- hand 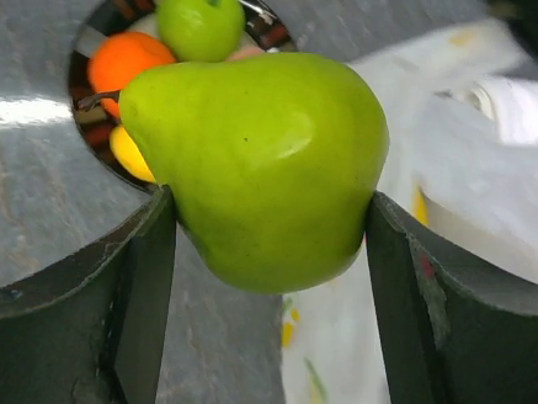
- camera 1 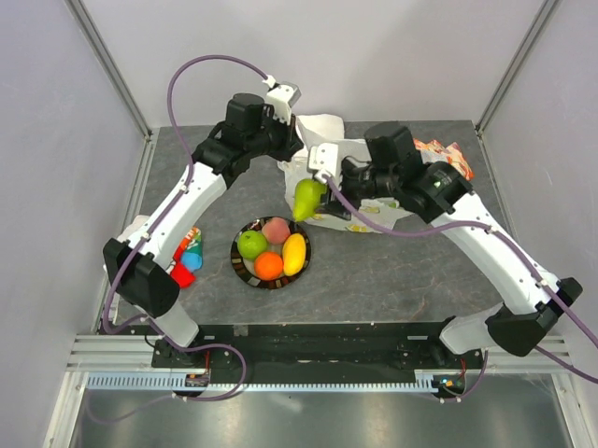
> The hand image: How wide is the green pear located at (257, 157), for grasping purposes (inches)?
2.5 inches.
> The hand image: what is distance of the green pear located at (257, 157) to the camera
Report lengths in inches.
4.8 inches.
